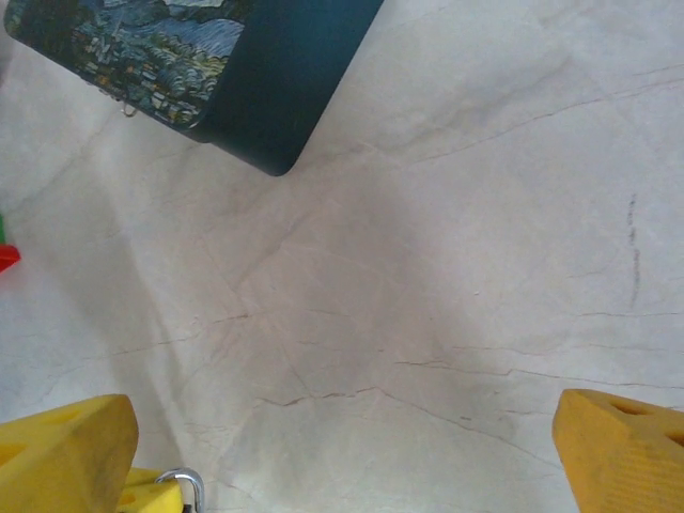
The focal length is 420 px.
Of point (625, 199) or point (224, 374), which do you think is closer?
point (625, 199)

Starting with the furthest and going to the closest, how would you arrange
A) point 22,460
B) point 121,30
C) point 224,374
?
point 224,374, point 121,30, point 22,460

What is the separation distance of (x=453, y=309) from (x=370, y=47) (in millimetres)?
144

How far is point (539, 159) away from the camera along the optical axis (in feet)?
0.603

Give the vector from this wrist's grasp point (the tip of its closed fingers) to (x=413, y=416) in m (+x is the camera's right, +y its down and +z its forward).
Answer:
(0.033, 0.038, 0.100)

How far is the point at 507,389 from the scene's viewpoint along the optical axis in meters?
0.178

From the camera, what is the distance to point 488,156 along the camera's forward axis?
193 millimetres

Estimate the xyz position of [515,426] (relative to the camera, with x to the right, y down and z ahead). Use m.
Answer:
(0.075, 0.071, 0.175)

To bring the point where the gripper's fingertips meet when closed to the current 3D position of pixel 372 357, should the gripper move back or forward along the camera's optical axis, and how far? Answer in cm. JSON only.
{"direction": "forward", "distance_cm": 11.1}

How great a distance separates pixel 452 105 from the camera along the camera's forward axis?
0.202 metres

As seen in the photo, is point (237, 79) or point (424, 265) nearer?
point (237, 79)

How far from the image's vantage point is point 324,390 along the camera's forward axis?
211 millimetres

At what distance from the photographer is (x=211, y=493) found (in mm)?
231

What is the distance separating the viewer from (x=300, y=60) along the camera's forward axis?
0.194 meters

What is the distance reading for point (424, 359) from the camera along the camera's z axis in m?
0.193

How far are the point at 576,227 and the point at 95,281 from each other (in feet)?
0.956

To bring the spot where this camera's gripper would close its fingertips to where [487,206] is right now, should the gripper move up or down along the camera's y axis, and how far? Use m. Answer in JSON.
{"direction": "up", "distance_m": 0.058}

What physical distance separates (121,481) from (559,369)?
6.31 inches

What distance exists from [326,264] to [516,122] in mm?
113

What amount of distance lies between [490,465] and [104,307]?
0.252m

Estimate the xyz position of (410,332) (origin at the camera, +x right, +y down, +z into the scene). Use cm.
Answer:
(3.5, 3.5, 19.7)

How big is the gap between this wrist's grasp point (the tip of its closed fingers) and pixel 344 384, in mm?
118

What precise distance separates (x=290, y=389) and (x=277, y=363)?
0.015 m

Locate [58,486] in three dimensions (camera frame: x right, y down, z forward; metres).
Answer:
(-0.047, 0.039, 0.070)

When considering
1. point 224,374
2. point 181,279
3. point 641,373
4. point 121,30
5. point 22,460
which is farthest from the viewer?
point 181,279

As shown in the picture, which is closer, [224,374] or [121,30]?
[121,30]

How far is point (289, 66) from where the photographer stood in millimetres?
190
